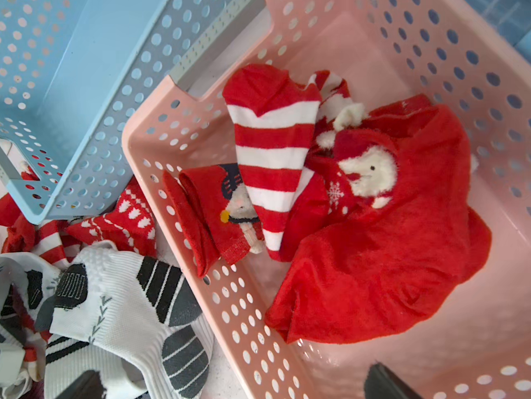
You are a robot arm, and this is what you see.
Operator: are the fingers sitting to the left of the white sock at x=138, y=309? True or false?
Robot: False
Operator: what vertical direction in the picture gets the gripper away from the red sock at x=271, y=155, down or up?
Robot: Down
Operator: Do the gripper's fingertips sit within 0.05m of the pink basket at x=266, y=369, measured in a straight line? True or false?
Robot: False
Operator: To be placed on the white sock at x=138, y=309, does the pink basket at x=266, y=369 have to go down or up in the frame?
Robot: Up
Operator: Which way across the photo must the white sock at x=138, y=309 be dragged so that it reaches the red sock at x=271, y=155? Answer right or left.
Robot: Right
